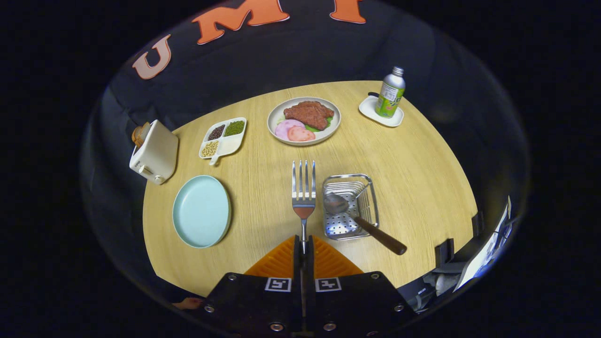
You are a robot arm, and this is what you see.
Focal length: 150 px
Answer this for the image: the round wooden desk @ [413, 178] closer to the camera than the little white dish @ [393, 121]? Yes.
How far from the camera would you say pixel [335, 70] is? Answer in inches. 20.2 in.
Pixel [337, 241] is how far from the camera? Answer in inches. 10.3 in.
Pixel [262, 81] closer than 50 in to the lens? Yes.
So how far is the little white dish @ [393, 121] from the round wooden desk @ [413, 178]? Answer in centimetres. 20.9 cm.
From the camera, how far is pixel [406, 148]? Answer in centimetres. 34.1 cm.
